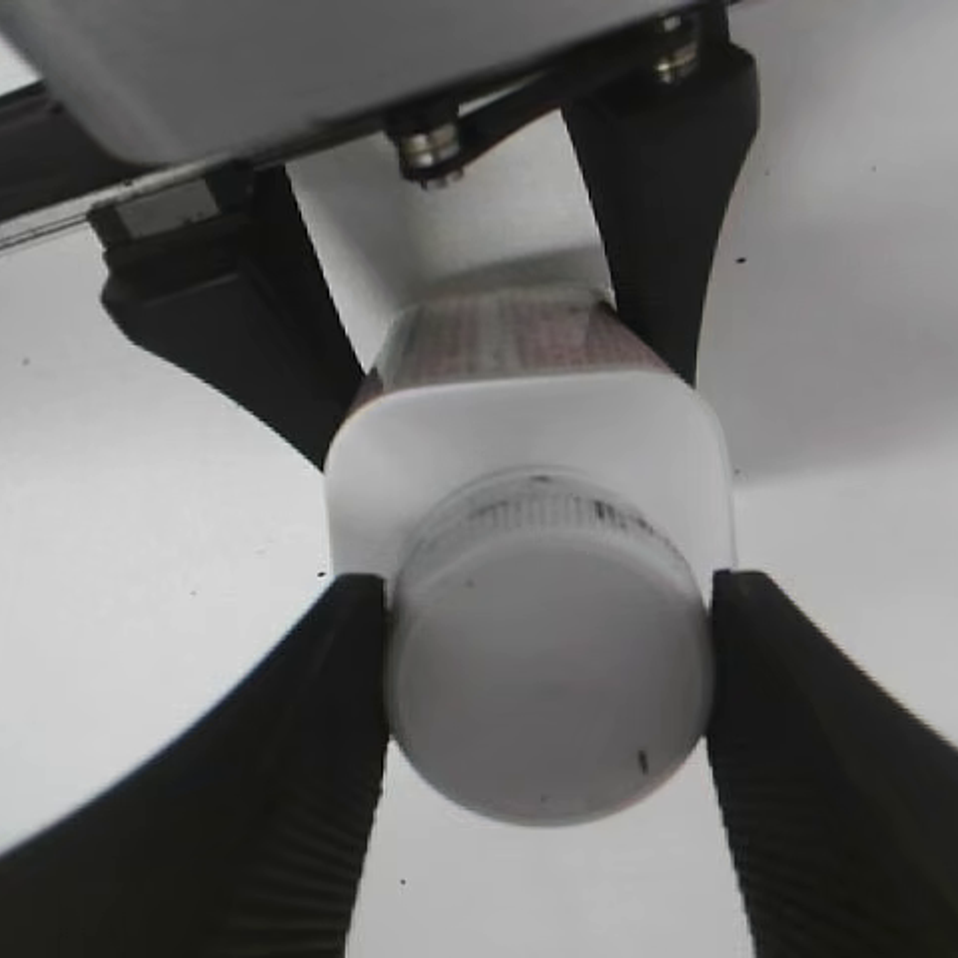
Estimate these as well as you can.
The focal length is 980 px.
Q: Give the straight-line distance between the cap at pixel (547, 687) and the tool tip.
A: That's about 1.1 centimeters.
